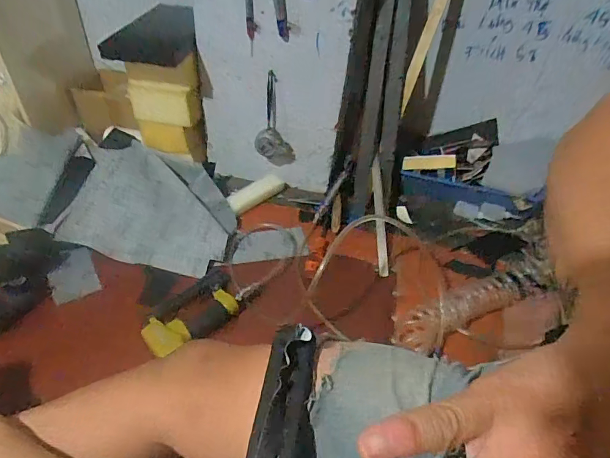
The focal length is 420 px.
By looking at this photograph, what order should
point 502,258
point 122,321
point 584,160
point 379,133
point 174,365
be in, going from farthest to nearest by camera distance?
point 379,133, point 502,258, point 122,321, point 174,365, point 584,160

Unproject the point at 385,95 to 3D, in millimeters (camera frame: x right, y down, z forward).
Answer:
(202, -337, 1078)

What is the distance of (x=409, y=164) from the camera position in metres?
1.06

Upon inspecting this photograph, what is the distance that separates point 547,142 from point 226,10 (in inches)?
34.25

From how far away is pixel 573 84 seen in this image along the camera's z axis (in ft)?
3.54

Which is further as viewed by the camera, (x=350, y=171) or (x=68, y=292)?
(x=350, y=171)

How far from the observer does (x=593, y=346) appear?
0.671ft

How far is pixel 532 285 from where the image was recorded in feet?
2.92

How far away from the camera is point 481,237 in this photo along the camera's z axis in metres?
1.02

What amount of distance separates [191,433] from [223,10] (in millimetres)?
763

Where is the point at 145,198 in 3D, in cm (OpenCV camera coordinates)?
(-37.9, -7.3, 97.0)

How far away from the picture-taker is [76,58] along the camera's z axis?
1144 mm

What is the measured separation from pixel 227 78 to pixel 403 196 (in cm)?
50.8

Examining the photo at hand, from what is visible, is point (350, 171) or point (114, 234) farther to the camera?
point (350, 171)

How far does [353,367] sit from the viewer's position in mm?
450

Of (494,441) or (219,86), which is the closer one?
(494,441)

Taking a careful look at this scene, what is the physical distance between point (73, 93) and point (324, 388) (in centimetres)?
113.2

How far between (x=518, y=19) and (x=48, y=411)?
4.001ft

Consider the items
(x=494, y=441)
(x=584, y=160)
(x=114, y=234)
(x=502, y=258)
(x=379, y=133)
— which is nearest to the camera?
(x=494, y=441)

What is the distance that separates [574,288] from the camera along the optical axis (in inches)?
10.03

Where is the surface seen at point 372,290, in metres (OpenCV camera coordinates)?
(0.138, 0.127, 0.880)

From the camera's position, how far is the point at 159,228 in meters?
0.90

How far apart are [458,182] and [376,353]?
75.0cm
